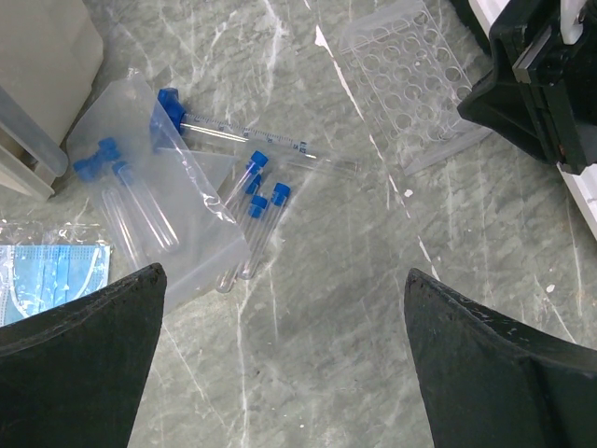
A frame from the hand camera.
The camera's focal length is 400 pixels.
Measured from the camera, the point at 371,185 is 34.7 centimetres away.
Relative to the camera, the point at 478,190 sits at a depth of 34.7 centimetres.
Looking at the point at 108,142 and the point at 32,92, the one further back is the point at 108,142.
